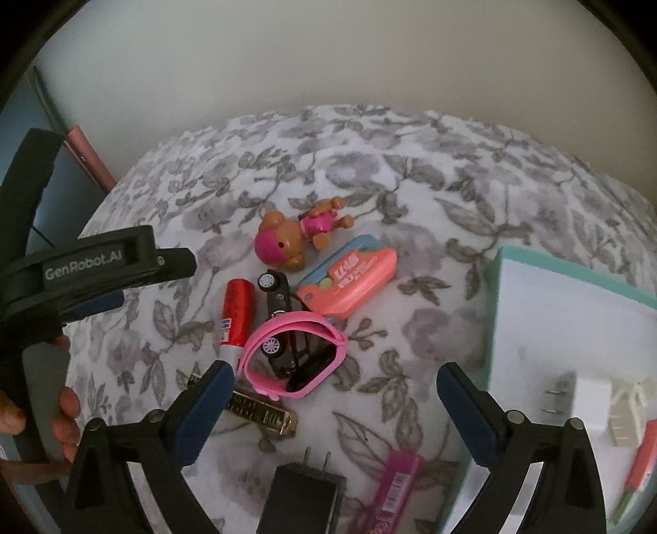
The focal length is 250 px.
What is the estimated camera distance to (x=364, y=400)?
0.144m

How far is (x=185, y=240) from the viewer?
0.250m

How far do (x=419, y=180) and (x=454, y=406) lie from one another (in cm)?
20.4

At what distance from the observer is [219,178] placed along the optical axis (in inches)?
11.88

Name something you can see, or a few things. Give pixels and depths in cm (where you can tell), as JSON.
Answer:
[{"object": "black charger", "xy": [304, 497], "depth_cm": 9.9}, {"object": "teal box", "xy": [493, 312], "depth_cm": 12.9}, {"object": "white plug adapter", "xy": [583, 394]}, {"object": "pink wristband", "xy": [294, 353], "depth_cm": 14.1}, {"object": "pink tube", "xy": [394, 489], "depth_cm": 10.6}, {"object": "black toy car", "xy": [279, 300], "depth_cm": 15.5}]

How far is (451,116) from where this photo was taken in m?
0.277

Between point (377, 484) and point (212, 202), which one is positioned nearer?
point (377, 484)

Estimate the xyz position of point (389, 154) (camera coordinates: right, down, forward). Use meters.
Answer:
(0.057, -0.137, 0.226)

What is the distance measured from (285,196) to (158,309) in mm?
176

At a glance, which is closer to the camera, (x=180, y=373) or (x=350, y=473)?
(x=350, y=473)

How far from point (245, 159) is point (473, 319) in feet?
1.110

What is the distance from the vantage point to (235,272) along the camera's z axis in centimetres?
21.1

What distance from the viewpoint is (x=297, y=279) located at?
0.195 meters

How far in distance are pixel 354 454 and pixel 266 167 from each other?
0.310 meters

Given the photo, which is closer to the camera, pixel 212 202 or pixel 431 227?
pixel 431 227

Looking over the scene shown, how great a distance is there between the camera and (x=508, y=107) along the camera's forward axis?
0.243 meters

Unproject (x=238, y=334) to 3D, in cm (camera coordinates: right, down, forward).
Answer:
(-6.5, 3.1, 16.4)

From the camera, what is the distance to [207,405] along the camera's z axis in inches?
3.09
